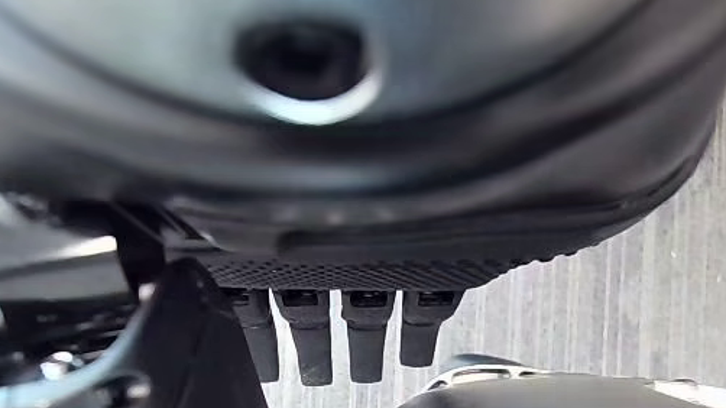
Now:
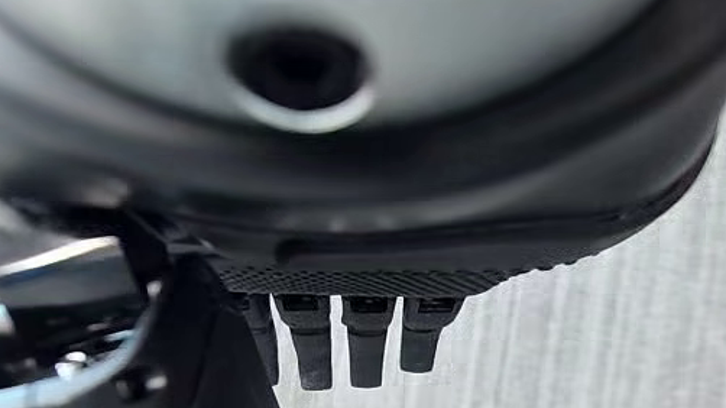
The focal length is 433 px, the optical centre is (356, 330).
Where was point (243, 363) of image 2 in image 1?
on the gripper
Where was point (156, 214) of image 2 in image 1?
on the gripper
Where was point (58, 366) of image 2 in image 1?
moved
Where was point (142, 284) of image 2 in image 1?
on the gripper
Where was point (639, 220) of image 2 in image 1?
on the gripper
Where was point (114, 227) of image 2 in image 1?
on the gripper
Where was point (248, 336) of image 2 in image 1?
on the gripper
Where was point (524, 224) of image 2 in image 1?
on the gripper
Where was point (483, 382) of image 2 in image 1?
hidden
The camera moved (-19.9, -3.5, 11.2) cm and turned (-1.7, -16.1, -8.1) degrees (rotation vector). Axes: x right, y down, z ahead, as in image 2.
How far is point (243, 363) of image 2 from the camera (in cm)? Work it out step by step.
Match in image 1: it moves with the camera, so can't triangulate
Estimated depth ≈ 6.6 cm
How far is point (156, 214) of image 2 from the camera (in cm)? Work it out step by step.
Match in image 1: it moves with the camera, so can't triangulate
Estimated depth ≈ 5.8 cm
